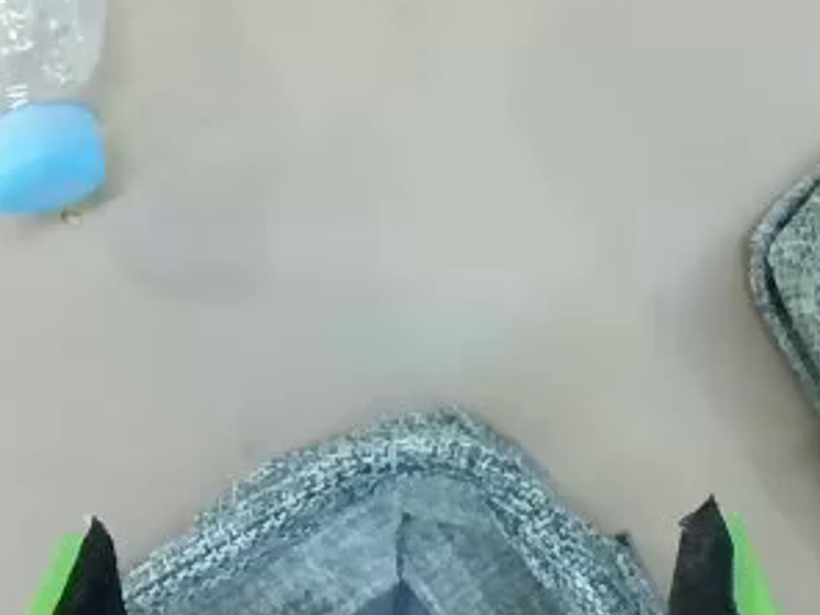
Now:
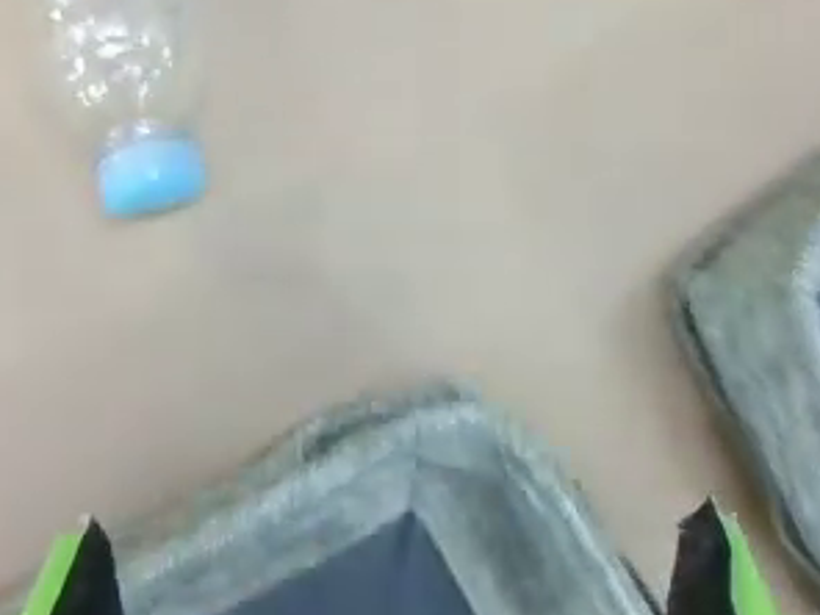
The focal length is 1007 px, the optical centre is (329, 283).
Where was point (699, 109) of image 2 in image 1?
[768, 17]
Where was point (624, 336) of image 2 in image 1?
[691, 329]
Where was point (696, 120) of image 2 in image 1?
[766, 32]
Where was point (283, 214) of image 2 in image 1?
[226, 199]
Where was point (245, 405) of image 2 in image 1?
[188, 449]
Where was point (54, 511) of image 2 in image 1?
out of view
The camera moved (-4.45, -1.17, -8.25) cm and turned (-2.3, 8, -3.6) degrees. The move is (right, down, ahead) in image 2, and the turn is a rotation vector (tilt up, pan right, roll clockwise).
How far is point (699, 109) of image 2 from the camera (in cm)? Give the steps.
Same point in image 1: (768, 17)
Lens distortion: too large to triangulate
Estimated depth ≈ 32.9 cm
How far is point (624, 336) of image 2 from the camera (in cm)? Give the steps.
Same point in image 1: (691, 329)
Lens distortion: too large to triangulate
Estimated depth ≈ 32.3 cm
